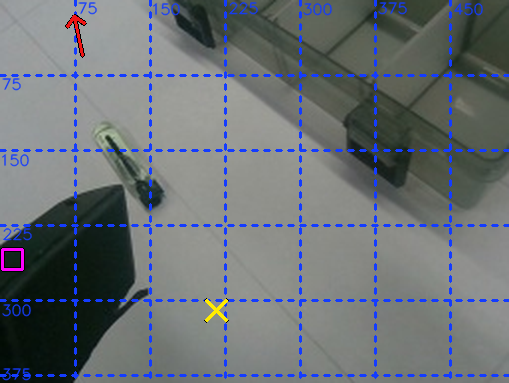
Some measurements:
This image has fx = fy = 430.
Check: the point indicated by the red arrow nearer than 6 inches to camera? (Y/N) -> N
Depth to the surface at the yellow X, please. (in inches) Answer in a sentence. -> Looking through the camera, the surface at the yellow X is about 6.5 inches away.
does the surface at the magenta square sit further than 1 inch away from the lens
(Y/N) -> Y
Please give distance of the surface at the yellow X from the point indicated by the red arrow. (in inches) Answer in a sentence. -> Measured in 3D, the distance from the surface at the yellow X to the point indicated by the red arrow is 7.7 inches.
